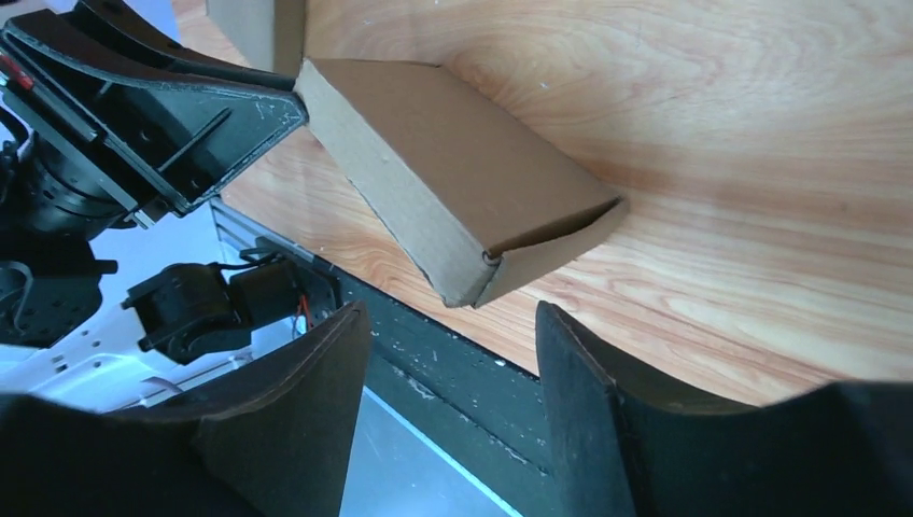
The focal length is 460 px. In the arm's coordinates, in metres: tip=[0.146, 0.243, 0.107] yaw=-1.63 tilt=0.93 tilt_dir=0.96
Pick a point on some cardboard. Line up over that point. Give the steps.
Cardboard: pixel (492, 210)
Going straight down, the gripper lands at: (457, 300)
Offset right in the picture: about -0.005 m (measured parallel to the ground, though from here the point appears right of the landing spot)
Offset up in the picture: about 0.026 m
Picture right, in the arm's axes = (cos(yaw), sin(yaw)) = (cos(-1.63), sin(-1.63)) = (-0.059, -0.998)
Picture up, in the arm's axes = (-sin(yaw), cos(yaw)) = (0.998, -0.059)
Move = offset right * picture right + offset up * picture up = -0.005 * (-0.059, -0.998) + 0.026 * (0.998, -0.059) = (0.026, 0.003) m
Target = tip + move = (0.146, 0.243) + (0.026, 0.003) = (0.172, 0.246) m
Length of the move = sqrt(0.026^2 + 0.003^2) = 0.026 m
Lined up before moving (within 0.02 m)? 0.026 >= 0.02, so no
